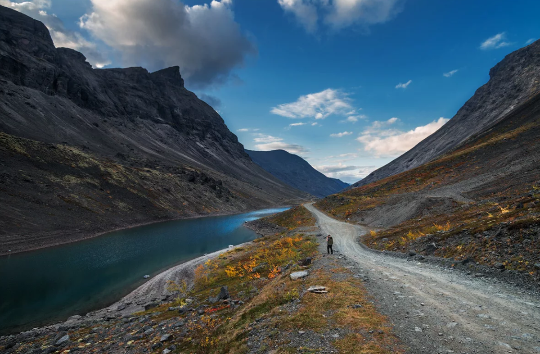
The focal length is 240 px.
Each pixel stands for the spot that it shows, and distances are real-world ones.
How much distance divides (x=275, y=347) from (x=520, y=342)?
827cm

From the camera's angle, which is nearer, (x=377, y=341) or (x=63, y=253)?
(x=377, y=341)

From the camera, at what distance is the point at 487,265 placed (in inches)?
603

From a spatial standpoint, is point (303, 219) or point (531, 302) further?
point (303, 219)

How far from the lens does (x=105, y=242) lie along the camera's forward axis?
60.2 metres

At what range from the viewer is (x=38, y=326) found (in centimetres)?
2336

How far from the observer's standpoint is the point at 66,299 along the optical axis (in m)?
29.5

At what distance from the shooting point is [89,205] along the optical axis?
79.4 metres

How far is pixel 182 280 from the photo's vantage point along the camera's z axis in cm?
3428

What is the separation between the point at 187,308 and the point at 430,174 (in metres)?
77.3

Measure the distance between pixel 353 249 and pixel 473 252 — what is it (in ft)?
44.6

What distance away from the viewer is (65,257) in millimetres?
46906

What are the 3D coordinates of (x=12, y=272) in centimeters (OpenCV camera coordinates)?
(-4102, 1522, 3831)

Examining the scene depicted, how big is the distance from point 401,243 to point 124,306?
31.4 m

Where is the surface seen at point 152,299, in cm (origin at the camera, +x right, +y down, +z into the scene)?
(-1377, 1435, 2816)

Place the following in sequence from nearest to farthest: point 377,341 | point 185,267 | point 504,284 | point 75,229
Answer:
point 377,341 < point 504,284 < point 185,267 < point 75,229

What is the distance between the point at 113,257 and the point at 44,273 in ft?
34.4

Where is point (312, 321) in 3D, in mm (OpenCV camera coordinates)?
(1879, 6393, 10633)

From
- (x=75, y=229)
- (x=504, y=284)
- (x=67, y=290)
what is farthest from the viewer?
(x=75, y=229)

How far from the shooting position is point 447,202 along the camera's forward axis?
1684 inches

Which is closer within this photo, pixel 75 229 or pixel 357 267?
pixel 357 267

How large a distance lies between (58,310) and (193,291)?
14638 millimetres

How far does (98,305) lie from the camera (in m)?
28.2
